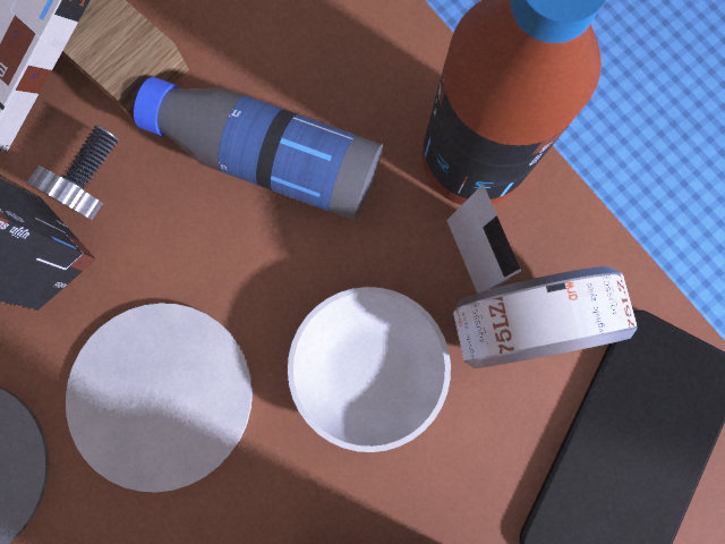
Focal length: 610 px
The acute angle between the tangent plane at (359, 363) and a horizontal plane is 0°.
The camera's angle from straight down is 10°.
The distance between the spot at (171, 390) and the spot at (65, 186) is 12 centimetres.
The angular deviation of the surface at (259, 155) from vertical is 57°.
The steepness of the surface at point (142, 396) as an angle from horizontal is 0°.
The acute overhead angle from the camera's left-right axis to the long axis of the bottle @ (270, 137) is 21°.
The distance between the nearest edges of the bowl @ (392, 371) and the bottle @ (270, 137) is 4 centimetres.
